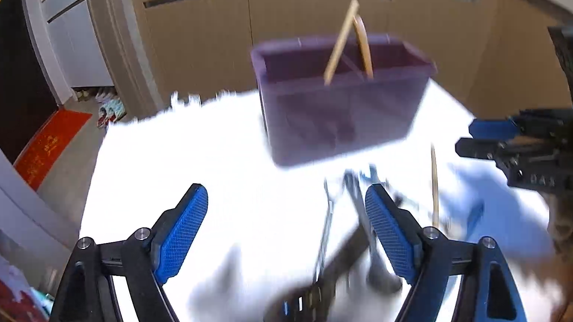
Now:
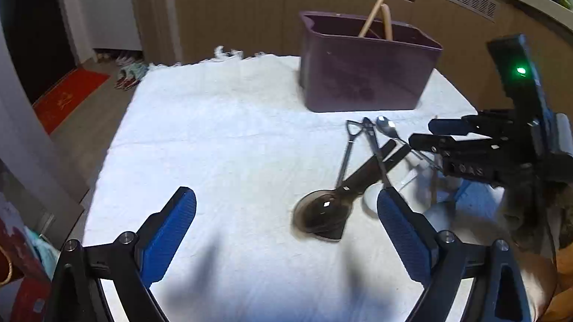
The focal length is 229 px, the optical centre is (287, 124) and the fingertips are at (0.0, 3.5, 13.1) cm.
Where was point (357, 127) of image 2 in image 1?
[337, 185]
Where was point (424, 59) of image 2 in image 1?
[414, 74]
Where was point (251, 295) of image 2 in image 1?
out of view
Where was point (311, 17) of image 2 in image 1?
[265, 56]
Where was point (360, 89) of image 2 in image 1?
[338, 129]
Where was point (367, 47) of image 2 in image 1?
[338, 89]
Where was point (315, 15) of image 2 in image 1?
[270, 52]
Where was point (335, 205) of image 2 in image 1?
[313, 301]
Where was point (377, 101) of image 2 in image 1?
[361, 139]
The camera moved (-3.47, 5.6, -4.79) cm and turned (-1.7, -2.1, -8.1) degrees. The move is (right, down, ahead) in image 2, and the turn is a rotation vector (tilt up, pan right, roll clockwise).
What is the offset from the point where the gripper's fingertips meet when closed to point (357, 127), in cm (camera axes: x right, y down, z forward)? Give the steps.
Match in image 1: (337, 185)
Lens distortion: small
With the camera's turn undone = (337, 185) rotated by (1.7, 2.1, 8.1) degrees = (337, 185)
Disparity in y = 185 - 127 = 58 px
Pixels from centre = 185 - 124 = 61 px
Depth = (focal length * move down - pixels from centre * move ahead) / disparity = (229 * 5.6 - 61 * (-4.79)) / 58 = (1282.4 - (-292.19)) / 58 = 1574.59 / 58 = 27.1 cm
Right of the camera: about 8.6 cm
Down from the camera: about 0.4 cm
From the fingertips = (right, down, depth) - fingertips = (8.6, 0.4, 27.1) - (0.0, 3.5, 13.1) = (8.6, -3.1, 14.0) cm
Between the fingers? no
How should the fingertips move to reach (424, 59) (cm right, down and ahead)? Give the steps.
Match in image 1: (414, 74)
Lens distortion: too large to triangulate
Estimated depth: about 24.8 cm
Right of the camera: about 17.7 cm
Down from the camera: about -8.3 cm
From the fingertips = (right, down, depth) - fingertips = (17.7, -8.3, 24.8) - (0.0, 3.5, 13.1) = (17.7, -11.8, 11.7) cm
Between the fingers? no
